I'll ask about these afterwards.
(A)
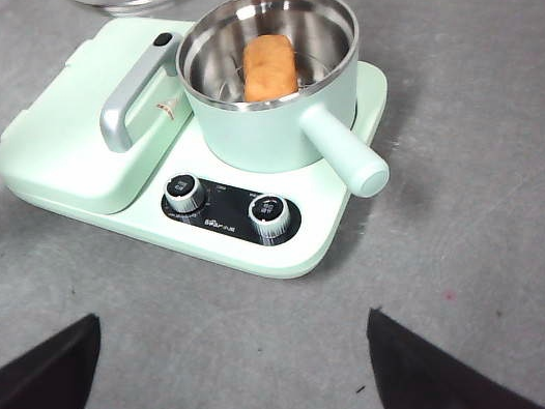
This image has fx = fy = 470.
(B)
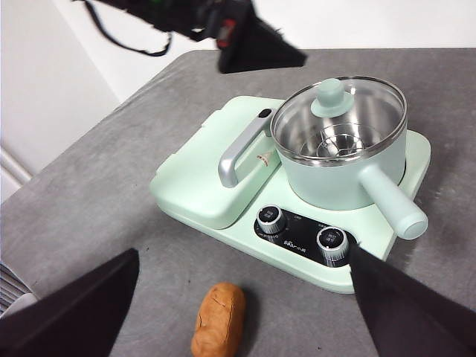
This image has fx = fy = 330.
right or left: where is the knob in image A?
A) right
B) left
B
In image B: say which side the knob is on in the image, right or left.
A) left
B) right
B
